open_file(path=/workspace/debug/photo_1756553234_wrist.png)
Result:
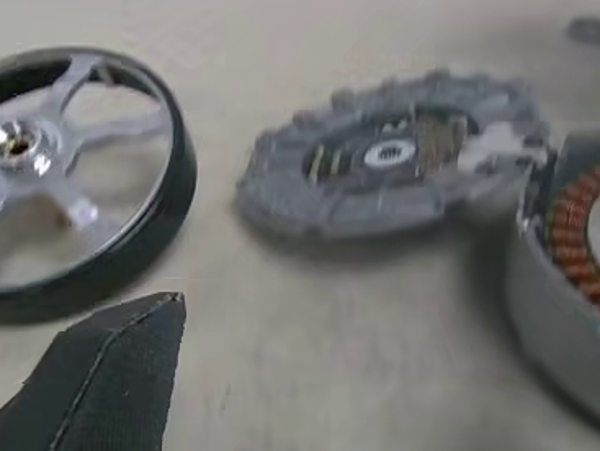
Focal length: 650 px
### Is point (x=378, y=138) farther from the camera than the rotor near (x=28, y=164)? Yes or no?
yes

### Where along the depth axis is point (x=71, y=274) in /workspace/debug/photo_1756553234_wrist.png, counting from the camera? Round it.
14 cm

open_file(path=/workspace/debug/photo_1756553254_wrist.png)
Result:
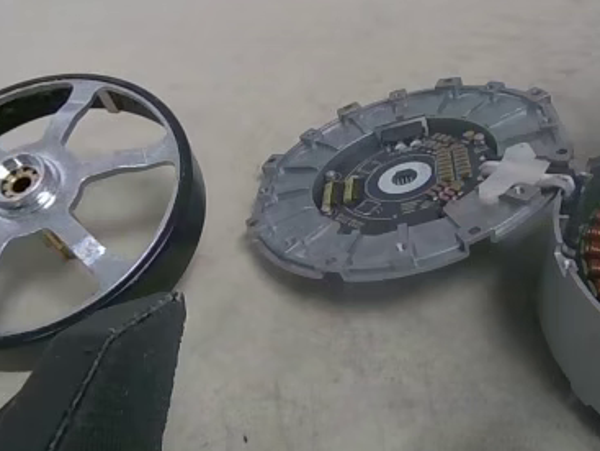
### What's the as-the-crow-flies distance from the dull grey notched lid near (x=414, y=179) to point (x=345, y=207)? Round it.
2 cm

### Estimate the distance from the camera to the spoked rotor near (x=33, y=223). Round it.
17 cm

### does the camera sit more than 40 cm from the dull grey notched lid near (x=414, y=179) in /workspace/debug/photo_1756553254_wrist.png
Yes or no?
no

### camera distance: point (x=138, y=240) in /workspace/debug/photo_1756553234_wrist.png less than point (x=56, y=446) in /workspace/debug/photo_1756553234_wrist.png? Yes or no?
no

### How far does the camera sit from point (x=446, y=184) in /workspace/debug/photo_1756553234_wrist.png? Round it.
15 cm

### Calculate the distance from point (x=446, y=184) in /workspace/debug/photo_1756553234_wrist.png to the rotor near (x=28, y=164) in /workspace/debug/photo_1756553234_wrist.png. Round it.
10 cm

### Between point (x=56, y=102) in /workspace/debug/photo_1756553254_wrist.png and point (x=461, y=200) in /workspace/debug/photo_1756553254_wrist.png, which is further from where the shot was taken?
point (x=56, y=102) in /workspace/debug/photo_1756553254_wrist.png

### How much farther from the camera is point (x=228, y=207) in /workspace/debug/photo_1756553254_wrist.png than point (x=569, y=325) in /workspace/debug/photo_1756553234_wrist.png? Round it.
7 cm

